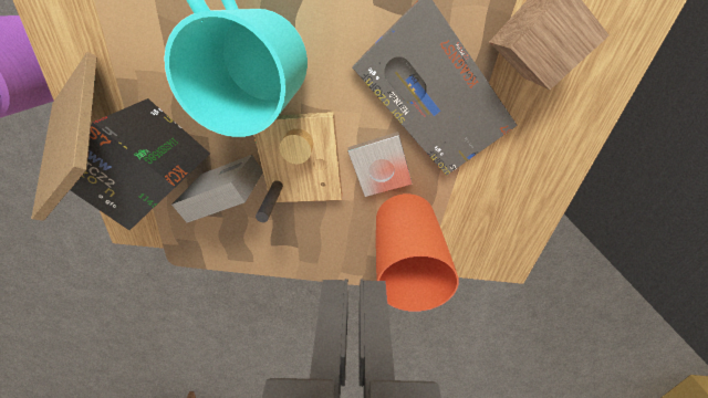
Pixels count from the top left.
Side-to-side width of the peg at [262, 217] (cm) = 1.2
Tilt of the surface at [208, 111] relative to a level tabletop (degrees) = 90
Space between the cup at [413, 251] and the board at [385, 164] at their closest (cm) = 1.5
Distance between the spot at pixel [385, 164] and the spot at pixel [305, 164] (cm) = 8.7
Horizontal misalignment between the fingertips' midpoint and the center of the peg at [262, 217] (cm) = 11.8
